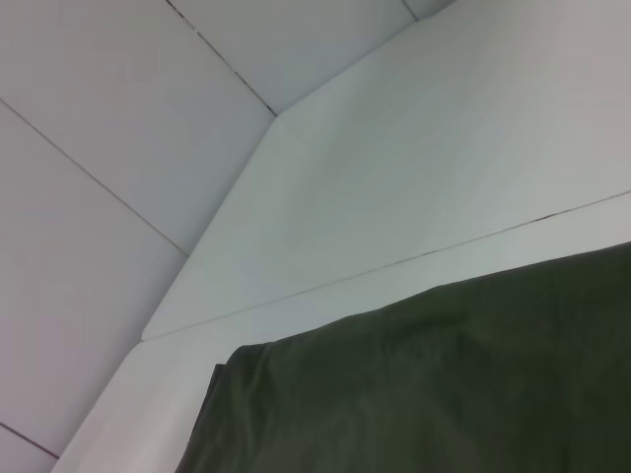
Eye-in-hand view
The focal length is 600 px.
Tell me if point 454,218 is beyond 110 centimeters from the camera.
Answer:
no
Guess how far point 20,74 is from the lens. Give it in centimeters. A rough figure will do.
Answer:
That's 94 centimeters.
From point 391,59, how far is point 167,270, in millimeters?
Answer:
533 millimeters or so.
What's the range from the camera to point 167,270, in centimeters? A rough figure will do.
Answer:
Somewhere near 107 centimeters.
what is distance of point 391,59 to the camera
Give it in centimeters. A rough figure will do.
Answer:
It's about 99 centimeters away.
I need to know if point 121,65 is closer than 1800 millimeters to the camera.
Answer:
yes
